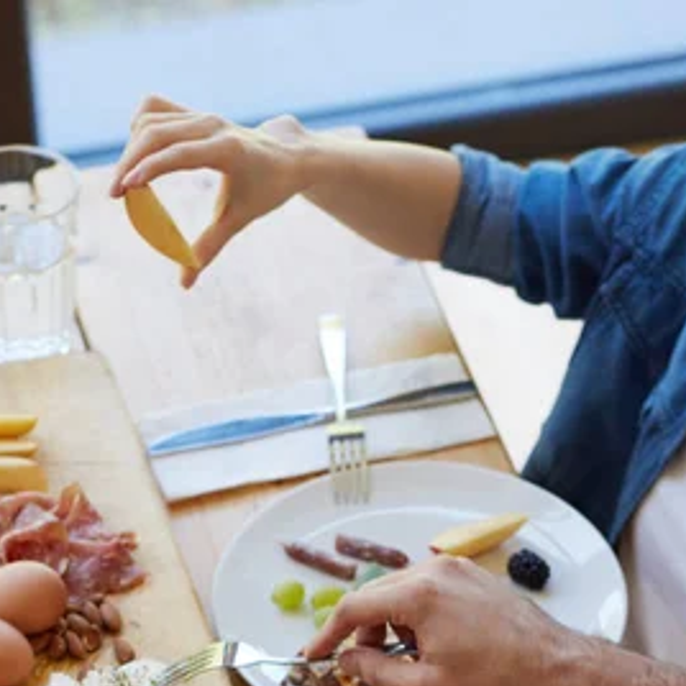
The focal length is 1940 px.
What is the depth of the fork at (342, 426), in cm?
216.2
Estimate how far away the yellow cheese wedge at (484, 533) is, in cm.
205.5
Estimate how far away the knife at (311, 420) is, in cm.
222.5
